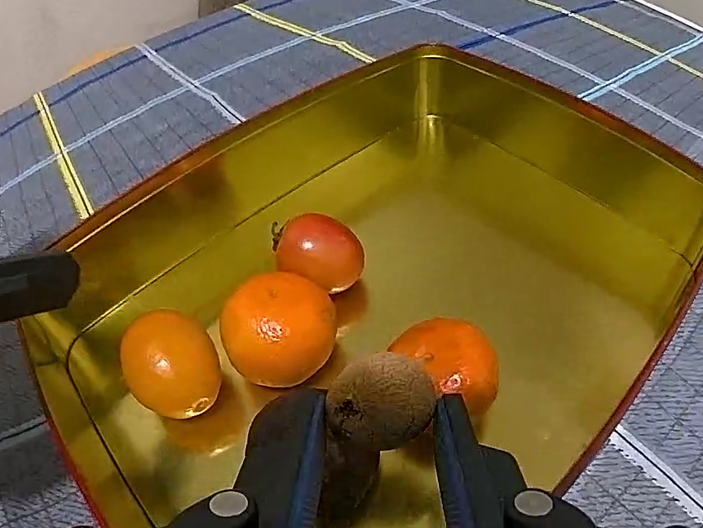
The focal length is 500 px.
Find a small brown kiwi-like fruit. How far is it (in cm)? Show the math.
Location: (382, 397)
Endpoints: (343, 439), (419, 363)
Size in the image = sqrt((419 - 343)^2 + (439 - 363)^2) = 107 px
Real size: about 2.5 cm
Distance from the camera = focal length * real size / size in the image = 500 * 2.5 / 107 = 11.7 cm
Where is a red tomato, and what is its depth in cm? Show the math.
Location: (320, 250)
Endpoints: (274, 229), (362, 269)
Size in the image = sqrt((362 - 274)^2 + (269 - 229)^2) = 97 px
Real size: about 3.7 cm
Distance from the camera = focal length * real size / size in the image = 500 * 3.7 / 97 = 19.1 cm
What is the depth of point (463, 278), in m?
0.20
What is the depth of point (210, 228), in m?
0.22
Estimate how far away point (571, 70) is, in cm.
32.5
